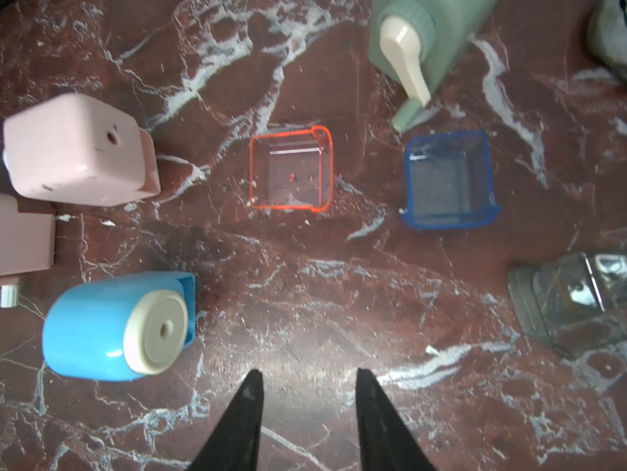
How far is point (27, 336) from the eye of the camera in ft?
0.857

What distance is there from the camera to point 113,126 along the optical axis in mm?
181

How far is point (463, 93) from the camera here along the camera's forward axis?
200 mm

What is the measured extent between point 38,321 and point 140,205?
0.519 ft

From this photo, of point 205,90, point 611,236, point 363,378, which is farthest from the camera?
point 205,90

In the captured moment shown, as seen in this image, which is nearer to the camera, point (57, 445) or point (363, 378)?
point (363, 378)

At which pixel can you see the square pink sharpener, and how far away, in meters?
[77, 151], 0.160 meters

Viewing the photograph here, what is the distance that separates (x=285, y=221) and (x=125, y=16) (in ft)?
0.789

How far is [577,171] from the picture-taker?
0.190 metres

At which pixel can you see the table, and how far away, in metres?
(305,285), 0.219 metres

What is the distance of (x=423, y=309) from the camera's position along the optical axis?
0.205 m

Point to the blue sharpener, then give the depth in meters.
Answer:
(117,325), 0.152 meters

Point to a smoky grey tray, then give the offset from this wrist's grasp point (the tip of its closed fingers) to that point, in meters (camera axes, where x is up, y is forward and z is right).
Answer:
(580, 303), offset (0.005, 0.094, 0.188)

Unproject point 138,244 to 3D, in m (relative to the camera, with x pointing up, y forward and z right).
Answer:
(-0.008, 0.242, -0.163)

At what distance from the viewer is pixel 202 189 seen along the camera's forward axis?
23.2cm

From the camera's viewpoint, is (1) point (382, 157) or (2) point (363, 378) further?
(1) point (382, 157)

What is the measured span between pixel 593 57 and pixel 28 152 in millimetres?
387

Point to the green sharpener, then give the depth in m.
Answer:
(418, 45), 0.144 m

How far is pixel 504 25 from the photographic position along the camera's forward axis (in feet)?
0.643

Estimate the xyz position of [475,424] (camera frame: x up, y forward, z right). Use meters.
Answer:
(-0.130, 0.200, 0.120)

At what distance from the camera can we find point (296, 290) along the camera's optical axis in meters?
0.220

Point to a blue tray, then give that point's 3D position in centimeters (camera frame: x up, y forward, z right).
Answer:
(449, 180), at (3.9, 20.2, 10.2)

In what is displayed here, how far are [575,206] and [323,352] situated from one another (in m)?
0.208
